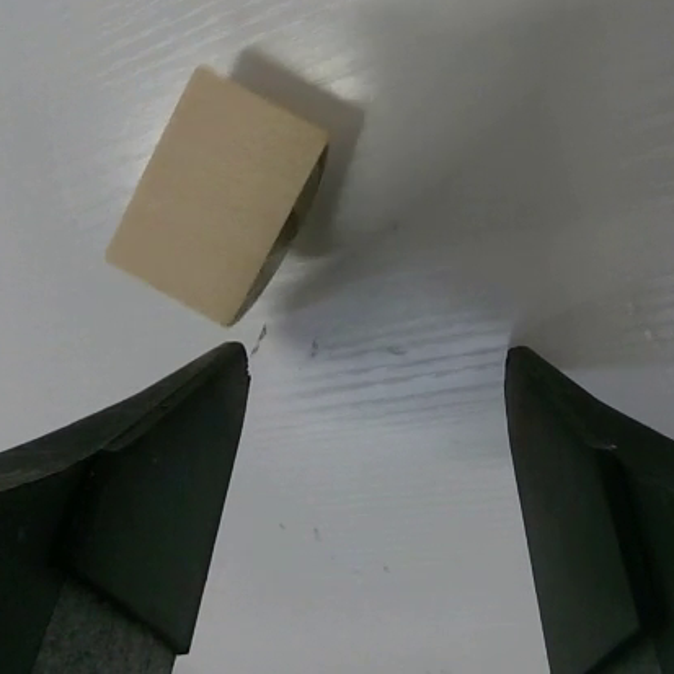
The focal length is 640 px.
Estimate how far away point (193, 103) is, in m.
0.121
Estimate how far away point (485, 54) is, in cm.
12.4
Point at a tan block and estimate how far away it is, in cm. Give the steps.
Location: (232, 160)
Edge pixels: (166, 292), (264, 100)
Size in the image = √((264 − 166)² + (292 − 100)²) = 216 px
Physical size ≈ 4.4 cm
Depth = focal length × physical size / size in the image = 640 × 4.4 / 216 = 13.0 cm
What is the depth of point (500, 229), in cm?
13.9
